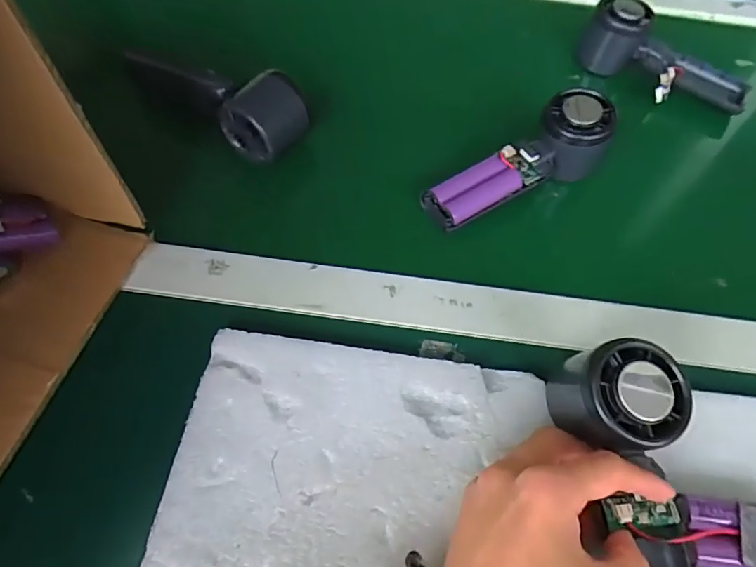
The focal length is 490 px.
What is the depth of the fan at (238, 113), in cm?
39.4
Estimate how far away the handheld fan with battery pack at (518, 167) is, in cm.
39.0
